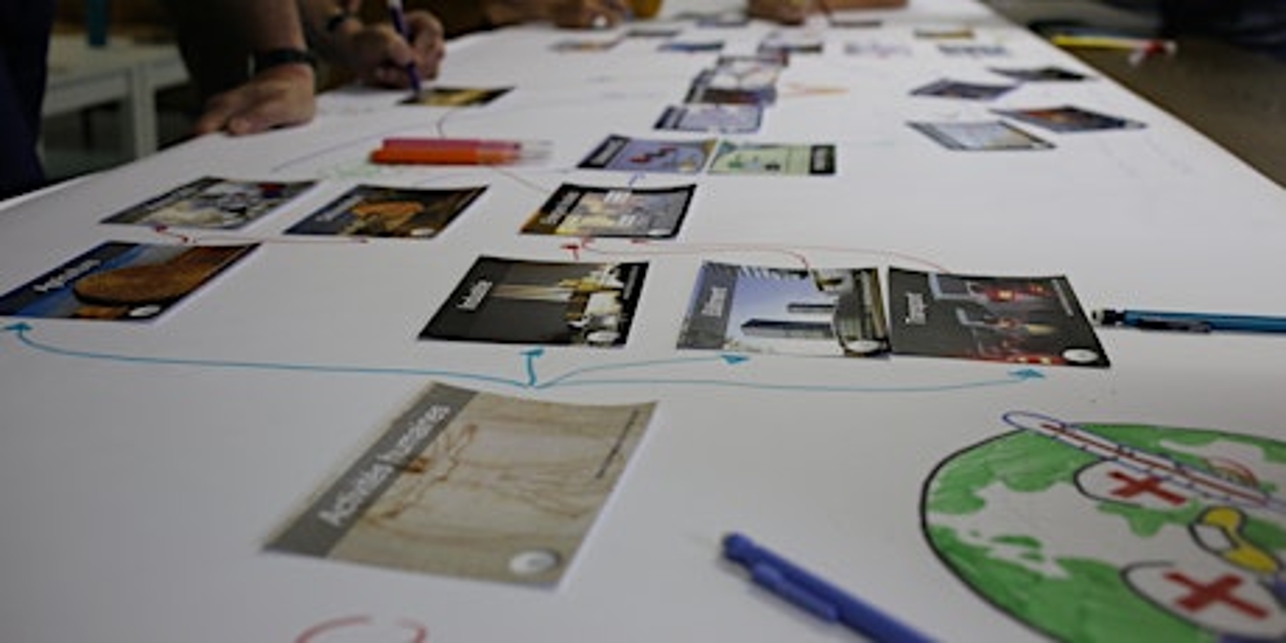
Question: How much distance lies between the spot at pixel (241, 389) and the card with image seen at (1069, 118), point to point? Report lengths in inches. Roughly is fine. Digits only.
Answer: 30

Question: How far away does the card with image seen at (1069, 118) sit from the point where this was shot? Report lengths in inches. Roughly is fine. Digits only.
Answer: 55

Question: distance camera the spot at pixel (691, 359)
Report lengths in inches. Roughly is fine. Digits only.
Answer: 36

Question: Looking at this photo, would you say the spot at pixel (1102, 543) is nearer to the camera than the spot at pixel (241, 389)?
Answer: yes

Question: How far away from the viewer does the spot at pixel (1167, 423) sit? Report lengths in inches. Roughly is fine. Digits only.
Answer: 33

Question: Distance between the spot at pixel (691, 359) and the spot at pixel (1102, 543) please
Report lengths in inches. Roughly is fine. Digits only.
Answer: 9

